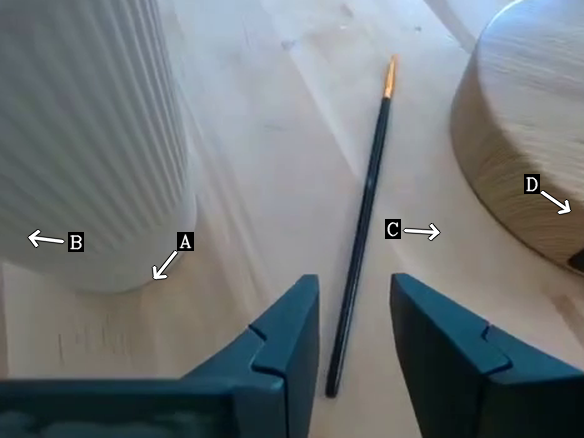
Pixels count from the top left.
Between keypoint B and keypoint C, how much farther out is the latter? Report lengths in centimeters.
Roughly 6.0 centimeters.
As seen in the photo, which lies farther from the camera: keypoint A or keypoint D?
Keypoint A is the farther one.
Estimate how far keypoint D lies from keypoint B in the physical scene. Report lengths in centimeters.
Roughly 15.4 centimeters in a straight line.
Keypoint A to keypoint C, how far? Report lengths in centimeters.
The distance is about 10.6 centimeters.
